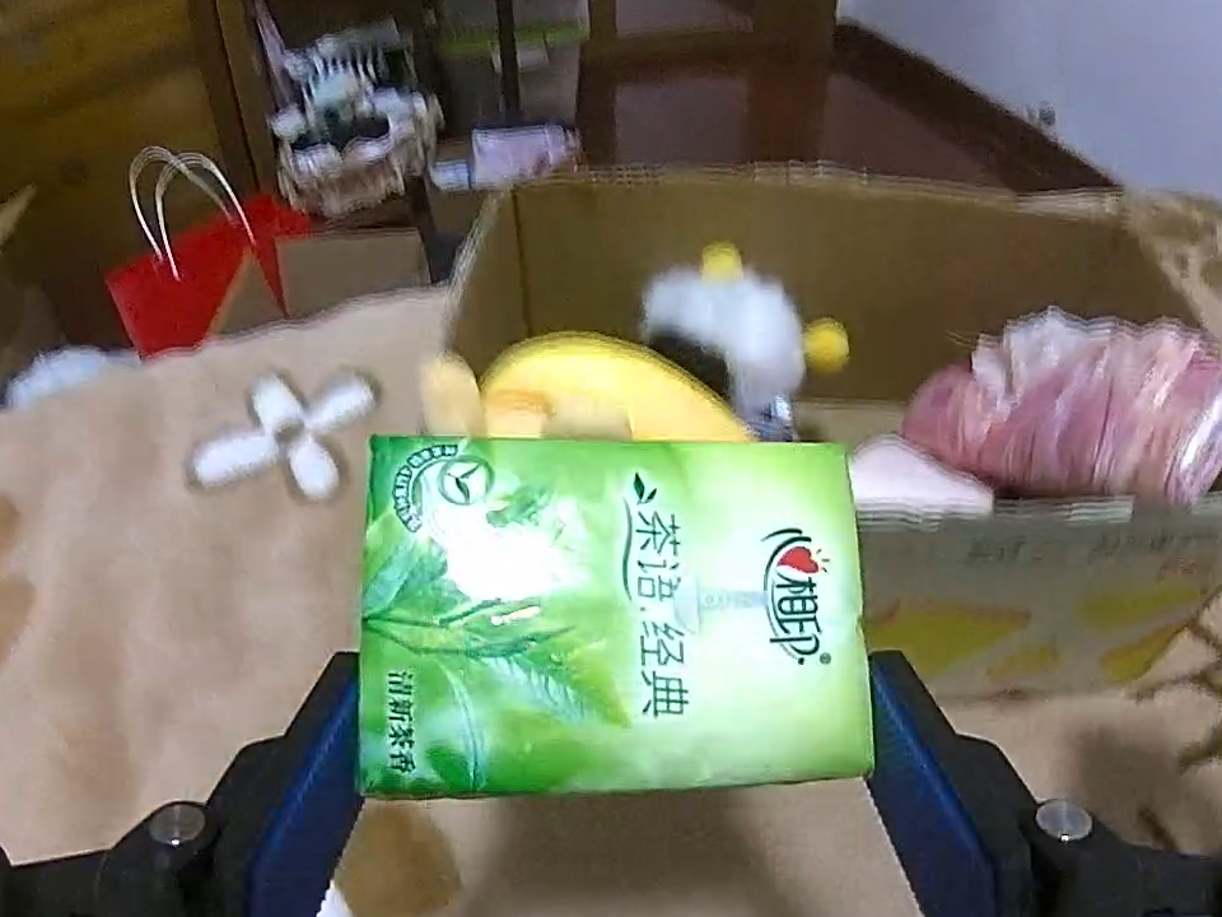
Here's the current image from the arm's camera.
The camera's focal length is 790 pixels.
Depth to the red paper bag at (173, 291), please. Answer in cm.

69.0

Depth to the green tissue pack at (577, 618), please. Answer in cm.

10.0

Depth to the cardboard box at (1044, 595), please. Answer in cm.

18.3

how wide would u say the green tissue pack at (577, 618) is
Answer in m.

0.047

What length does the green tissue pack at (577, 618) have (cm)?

6.8

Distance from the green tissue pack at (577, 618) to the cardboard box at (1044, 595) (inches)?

5.7

